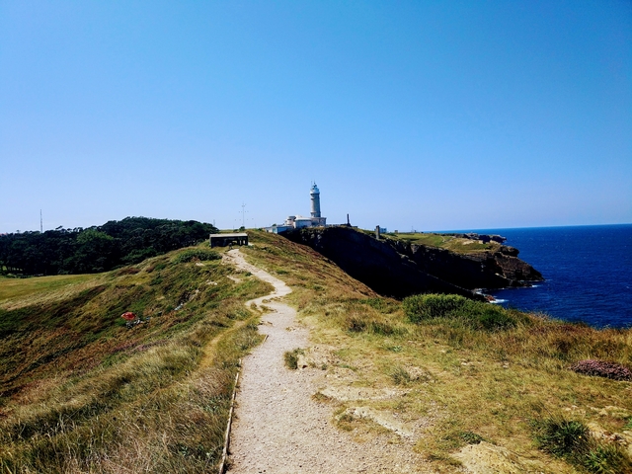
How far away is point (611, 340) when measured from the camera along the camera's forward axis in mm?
11344

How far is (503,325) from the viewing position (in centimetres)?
1462

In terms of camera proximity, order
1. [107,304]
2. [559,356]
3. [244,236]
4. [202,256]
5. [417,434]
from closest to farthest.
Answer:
[417,434]
[559,356]
[107,304]
[202,256]
[244,236]

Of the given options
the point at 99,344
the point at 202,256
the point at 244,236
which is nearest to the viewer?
the point at 99,344

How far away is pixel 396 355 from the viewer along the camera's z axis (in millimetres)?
12062

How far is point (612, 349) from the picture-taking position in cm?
1093

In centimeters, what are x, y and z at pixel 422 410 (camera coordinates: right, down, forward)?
(254, 414, 808)

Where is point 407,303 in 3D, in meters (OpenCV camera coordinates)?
(4.98, 3.63, 18.42)

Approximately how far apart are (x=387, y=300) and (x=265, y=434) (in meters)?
15.6

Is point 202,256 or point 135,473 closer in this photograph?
point 135,473

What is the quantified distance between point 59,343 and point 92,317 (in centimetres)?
448

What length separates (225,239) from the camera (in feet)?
195

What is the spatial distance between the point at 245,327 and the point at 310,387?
830 centimetres

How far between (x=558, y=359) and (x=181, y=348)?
553 inches

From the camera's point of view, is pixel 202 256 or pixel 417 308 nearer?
pixel 417 308

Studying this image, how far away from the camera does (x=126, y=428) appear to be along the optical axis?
27.9 ft

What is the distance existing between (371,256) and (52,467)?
73362mm

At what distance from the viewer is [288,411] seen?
8719 millimetres

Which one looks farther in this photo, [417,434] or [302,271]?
[302,271]

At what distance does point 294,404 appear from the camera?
9.09m

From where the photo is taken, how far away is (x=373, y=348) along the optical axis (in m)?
13.0

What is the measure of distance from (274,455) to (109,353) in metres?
21.1

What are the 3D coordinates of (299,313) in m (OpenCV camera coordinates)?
(-1.00, 4.68, 20.69)
